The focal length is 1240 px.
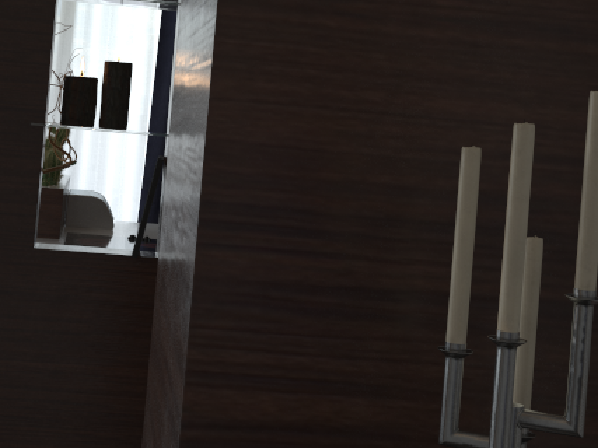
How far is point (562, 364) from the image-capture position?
112 centimetres

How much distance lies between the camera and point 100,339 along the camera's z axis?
2747 mm

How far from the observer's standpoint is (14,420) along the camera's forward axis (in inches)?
108

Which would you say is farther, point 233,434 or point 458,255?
point 233,434

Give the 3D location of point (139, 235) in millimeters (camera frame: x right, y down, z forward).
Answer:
(-349, 26, 2706)

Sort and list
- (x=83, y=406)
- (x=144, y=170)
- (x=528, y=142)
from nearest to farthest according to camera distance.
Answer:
(x=528, y=142)
(x=83, y=406)
(x=144, y=170)

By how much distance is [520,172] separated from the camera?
82 cm

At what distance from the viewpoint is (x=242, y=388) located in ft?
3.54

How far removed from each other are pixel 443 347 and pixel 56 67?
5.90 metres

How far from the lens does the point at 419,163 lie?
42.7 inches

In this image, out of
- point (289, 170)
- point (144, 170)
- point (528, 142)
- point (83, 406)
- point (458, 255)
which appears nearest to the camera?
point (528, 142)

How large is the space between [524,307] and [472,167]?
0.12 metres

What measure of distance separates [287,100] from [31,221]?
174 cm

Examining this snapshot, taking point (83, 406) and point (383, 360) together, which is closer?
point (383, 360)

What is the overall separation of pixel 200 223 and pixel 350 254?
13 cm

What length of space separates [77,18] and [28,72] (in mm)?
4061

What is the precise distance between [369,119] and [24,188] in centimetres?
175

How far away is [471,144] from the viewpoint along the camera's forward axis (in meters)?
1.09

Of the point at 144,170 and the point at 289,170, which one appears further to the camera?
the point at 144,170

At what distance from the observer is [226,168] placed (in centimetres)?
106

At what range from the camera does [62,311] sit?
8.95ft

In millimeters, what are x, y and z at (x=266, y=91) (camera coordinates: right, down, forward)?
(-28, -114, 1059)

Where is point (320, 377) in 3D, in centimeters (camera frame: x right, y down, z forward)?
(2, 13, 109)
